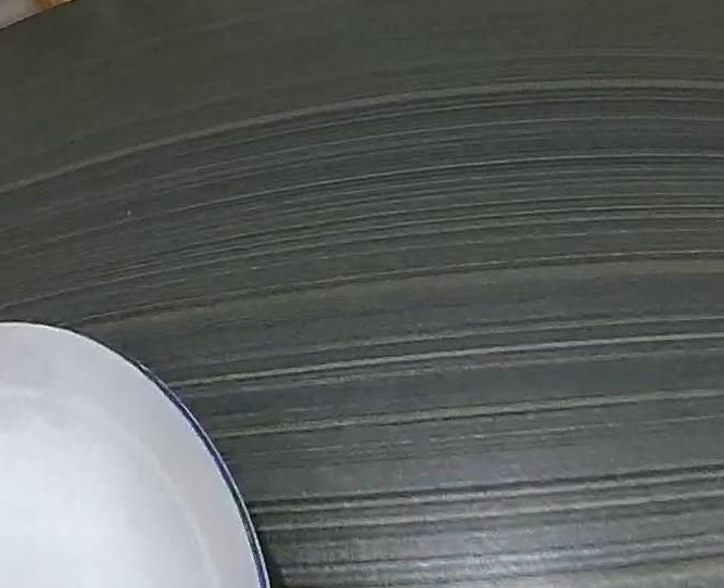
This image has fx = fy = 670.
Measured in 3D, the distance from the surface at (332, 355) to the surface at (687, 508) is 9.2 cm.
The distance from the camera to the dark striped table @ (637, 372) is 15.1 cm.
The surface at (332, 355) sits 16.5 cm from the camera.
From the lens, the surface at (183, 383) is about 16.7 cm away.
